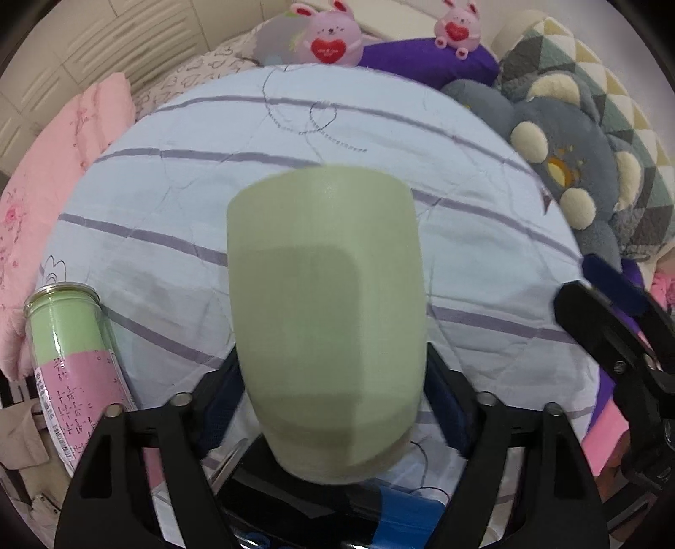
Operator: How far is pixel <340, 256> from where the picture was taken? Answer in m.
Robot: 0.066 m
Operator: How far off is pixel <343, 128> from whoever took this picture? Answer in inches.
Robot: 6.2 in
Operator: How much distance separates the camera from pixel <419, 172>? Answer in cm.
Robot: 15.1 cm
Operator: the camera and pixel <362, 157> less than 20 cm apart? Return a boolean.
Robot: true
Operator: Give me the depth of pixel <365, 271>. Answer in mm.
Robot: 68 mm
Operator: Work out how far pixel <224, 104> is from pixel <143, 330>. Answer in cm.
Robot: 18.4 cm
